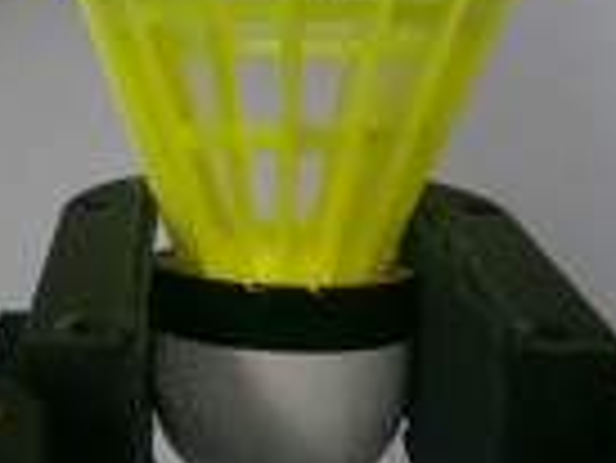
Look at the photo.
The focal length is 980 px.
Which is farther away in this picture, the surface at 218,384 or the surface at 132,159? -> the surface at 132,159
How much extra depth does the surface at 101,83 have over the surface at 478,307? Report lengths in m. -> 0.189 metres
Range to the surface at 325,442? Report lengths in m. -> 0.089 metres
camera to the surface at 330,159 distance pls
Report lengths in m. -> 0.084 metres
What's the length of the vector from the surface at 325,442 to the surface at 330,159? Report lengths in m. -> 0.025 metres
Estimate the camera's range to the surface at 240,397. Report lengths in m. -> 0.087 metres
